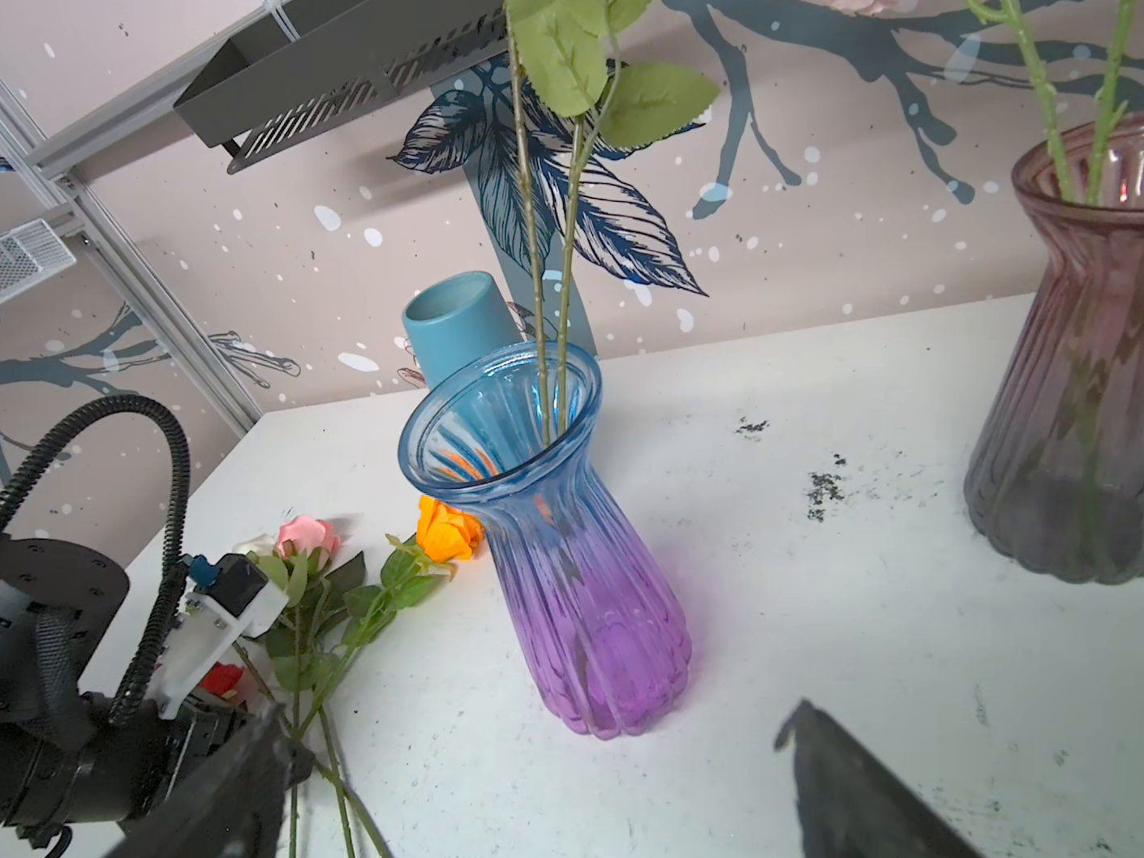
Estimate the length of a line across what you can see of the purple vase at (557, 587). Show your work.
Real size ≈ 22.2 cm
Edge pixels: (479, 359), (609, 737)
Apparent size = √((609 - 479)² + (737 - 359)²) = 400 px
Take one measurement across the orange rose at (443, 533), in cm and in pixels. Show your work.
Real size ≈ 5.7 cm
Edge pixels: (418, 522), (477, 549)
Apparent size = √((477 - 418)² + (549 - 522)²) = 65 px
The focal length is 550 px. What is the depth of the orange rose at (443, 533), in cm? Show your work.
Depth = focal length · real size / apparent size = 550 · 5.7 / 65 = 48.2 cm
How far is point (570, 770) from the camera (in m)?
0.34
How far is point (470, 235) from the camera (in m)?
0.65
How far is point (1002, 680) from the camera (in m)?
0.29
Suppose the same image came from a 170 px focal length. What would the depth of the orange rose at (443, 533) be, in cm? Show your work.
Depth = focal length · real size / apparent size = 170 · 5.7 / 65 = 14.9 cm
